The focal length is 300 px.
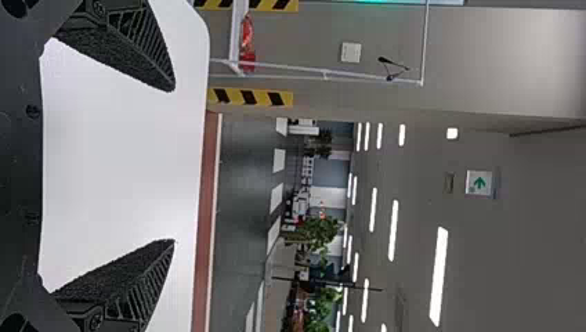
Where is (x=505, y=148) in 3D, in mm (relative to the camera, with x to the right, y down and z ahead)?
(1926, -145, 2695)

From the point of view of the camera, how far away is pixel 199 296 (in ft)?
8.993

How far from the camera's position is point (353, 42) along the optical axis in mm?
1950

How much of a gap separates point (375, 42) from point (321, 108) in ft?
1.797

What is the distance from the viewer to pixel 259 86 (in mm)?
2010

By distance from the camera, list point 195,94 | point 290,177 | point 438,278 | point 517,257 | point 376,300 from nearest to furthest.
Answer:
point 195,94 < point 517,257 < point 438,278 < point 376,300 < point 290,177

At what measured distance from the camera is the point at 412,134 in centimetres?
547.4

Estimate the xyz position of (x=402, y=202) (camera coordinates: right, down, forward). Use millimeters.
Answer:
(2105, 729, 5735)

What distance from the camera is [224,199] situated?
10.858ft

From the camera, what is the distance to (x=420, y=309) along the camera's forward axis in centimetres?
435.4

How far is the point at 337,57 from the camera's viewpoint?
1.960m

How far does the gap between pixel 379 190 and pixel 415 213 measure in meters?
2.756

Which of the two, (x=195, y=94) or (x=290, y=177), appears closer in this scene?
(x=195, y=94)

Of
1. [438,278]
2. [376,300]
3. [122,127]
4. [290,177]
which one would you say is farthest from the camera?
[290,177]

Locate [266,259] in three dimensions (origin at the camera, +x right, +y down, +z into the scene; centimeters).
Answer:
(-58.1, 203.0, 641.3)

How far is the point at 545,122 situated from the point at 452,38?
84.2 cm

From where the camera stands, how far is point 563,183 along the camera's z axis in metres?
2.033

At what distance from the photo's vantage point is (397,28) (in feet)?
6.309

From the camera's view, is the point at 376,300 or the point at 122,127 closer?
the point at 122,127

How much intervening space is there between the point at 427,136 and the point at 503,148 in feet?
6.538

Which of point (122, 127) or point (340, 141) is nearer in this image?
point (122, 127)

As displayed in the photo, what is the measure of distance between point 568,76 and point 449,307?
2.766 m

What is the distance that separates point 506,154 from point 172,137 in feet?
10.087
